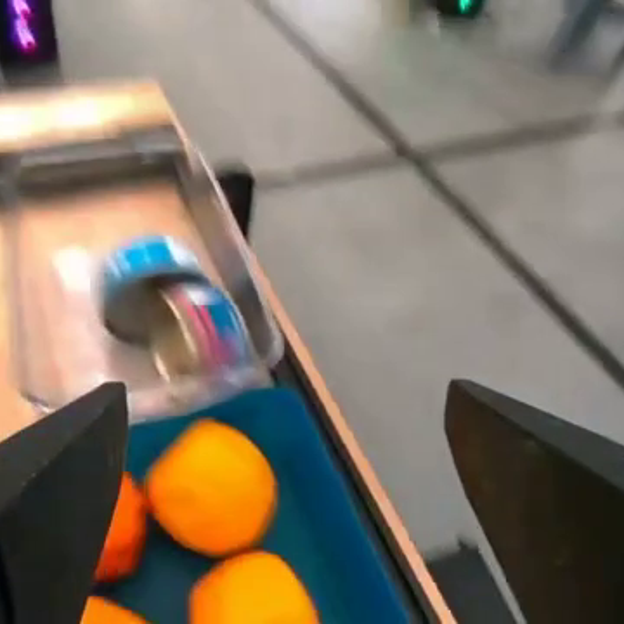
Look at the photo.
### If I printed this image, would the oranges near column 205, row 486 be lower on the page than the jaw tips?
yep

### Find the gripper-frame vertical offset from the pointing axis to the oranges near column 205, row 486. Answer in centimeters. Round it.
15 cm down

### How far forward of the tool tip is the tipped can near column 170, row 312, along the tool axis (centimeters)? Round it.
26 cm

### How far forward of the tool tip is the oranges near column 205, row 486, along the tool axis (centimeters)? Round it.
16 cm

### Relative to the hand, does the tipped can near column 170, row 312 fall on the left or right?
left

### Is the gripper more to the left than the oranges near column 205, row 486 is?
nope

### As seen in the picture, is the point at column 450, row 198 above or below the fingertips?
above

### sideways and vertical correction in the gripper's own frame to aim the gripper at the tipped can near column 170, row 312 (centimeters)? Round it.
6 cm to the left and 8 cm down

